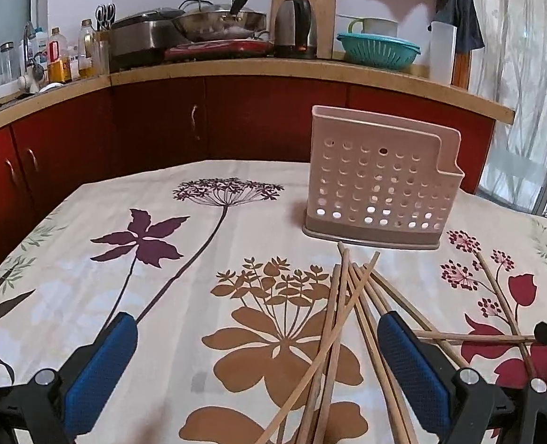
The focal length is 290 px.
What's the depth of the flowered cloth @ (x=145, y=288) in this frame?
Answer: approx. 10.3 inches
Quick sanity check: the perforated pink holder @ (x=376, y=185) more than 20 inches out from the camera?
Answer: no
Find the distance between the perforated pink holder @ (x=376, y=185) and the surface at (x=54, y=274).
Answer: approx. 15.0 inches
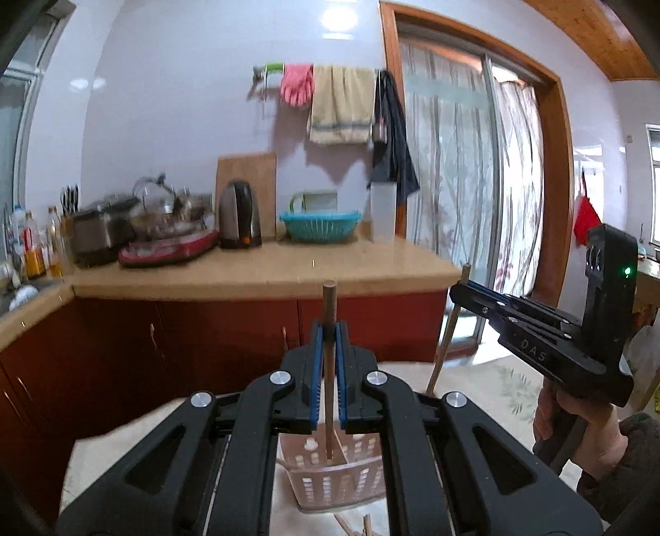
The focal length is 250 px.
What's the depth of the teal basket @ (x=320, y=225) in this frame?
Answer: approx. 31.3 inches
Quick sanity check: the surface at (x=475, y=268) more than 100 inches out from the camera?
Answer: no
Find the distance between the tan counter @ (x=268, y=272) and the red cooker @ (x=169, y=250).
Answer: approx. 12.4 inches
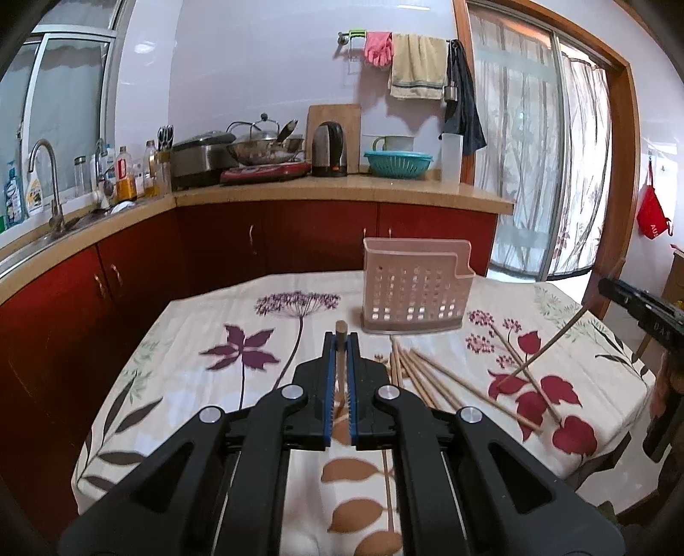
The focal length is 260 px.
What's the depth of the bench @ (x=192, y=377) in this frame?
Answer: approx. 12.6 inches
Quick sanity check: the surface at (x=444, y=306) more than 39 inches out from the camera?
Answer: no
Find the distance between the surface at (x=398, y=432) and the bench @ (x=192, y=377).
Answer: approx. 14.3 inches
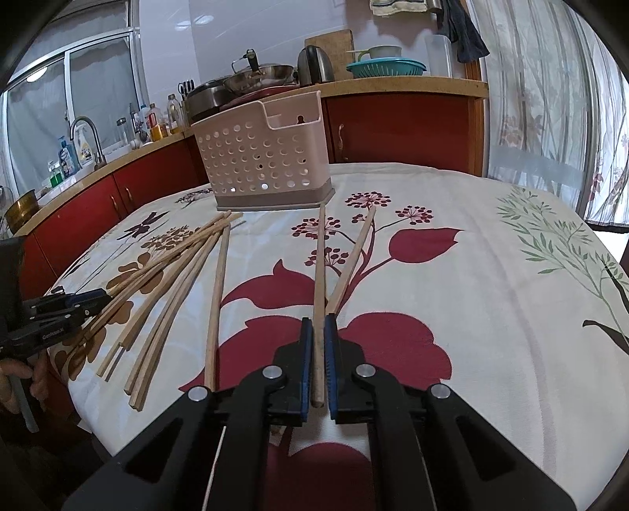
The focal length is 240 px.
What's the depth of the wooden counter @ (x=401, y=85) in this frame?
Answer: approx. 15.6 inches
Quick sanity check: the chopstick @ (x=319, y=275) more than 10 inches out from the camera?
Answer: no
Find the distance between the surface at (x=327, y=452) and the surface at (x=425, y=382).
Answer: approx. 2.3 inches
